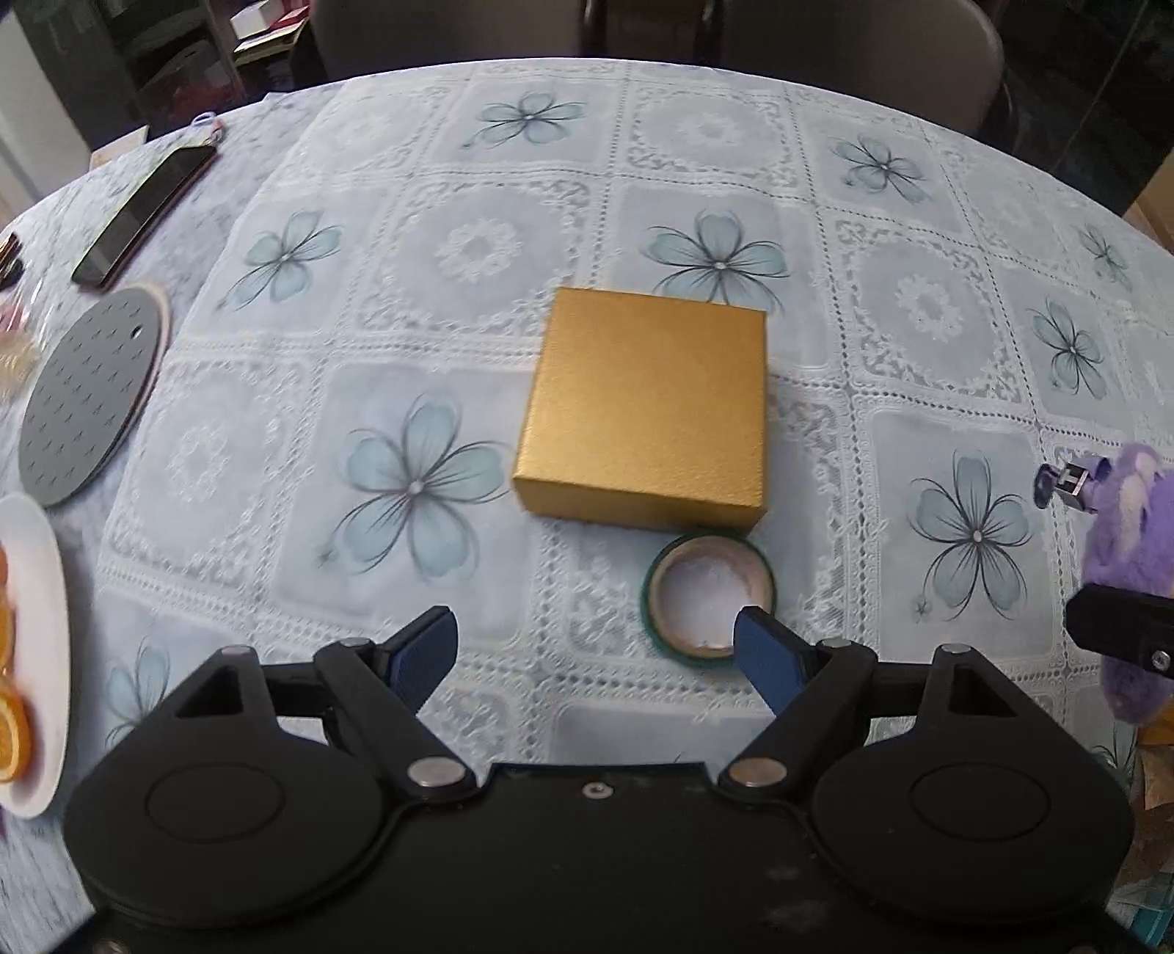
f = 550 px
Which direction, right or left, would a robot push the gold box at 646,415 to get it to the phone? left
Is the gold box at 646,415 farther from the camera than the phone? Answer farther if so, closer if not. closer
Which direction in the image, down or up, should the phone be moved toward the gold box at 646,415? down
